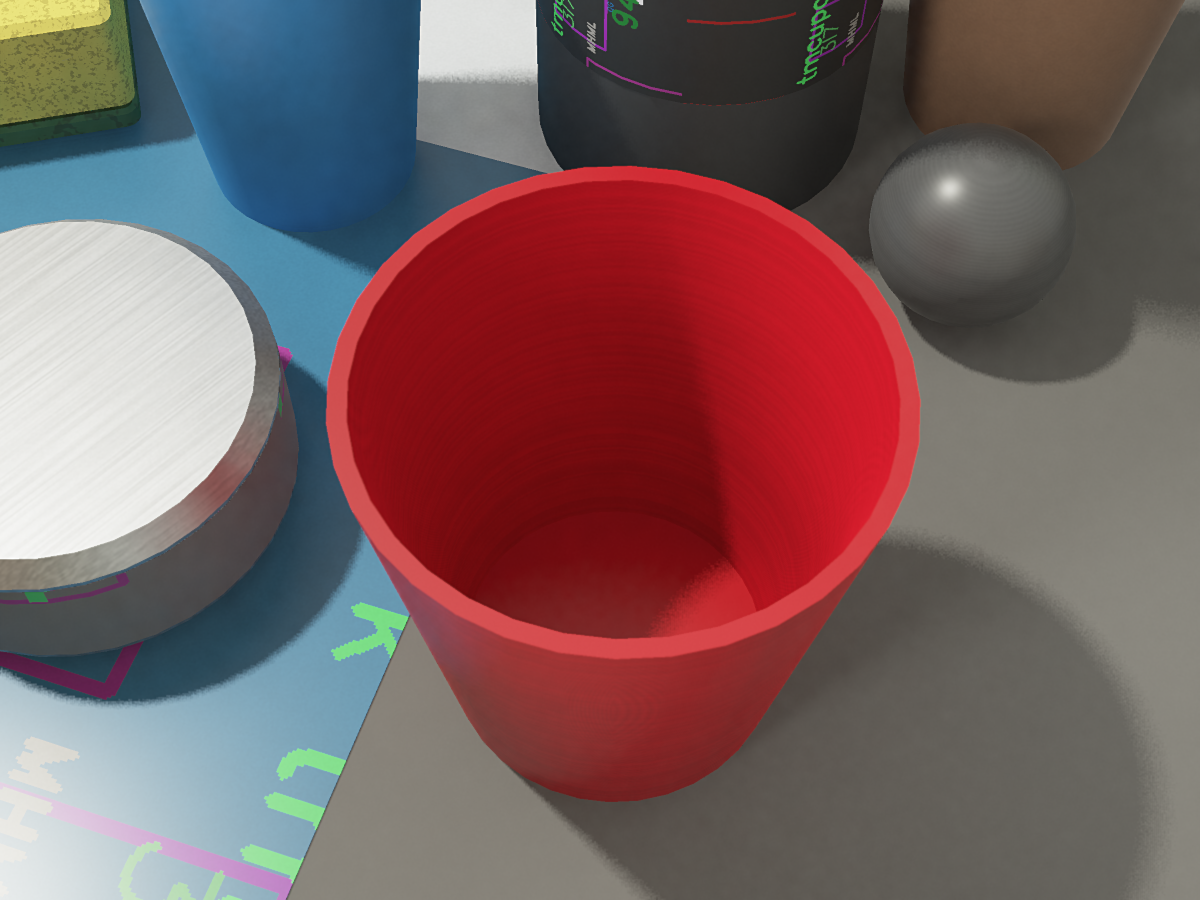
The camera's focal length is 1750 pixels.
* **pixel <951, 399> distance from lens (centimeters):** 37.2
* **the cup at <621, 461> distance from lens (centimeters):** 34.0
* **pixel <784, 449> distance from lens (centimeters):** 31.2
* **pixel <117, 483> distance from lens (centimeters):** 31.7
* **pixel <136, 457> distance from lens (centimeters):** 32.0
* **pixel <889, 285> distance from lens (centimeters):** 37.0
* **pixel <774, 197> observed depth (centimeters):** 39.1
